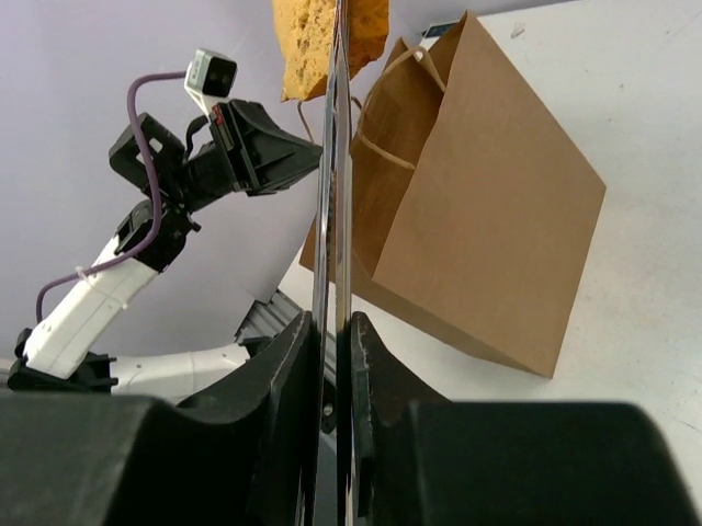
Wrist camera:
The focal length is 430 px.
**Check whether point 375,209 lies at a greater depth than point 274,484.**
yes

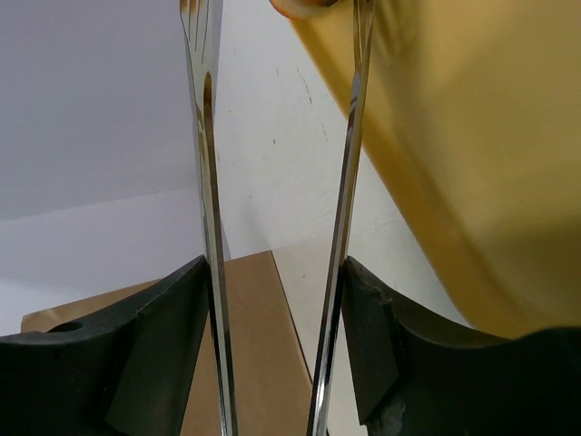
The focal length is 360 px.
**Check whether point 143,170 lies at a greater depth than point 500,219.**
yes

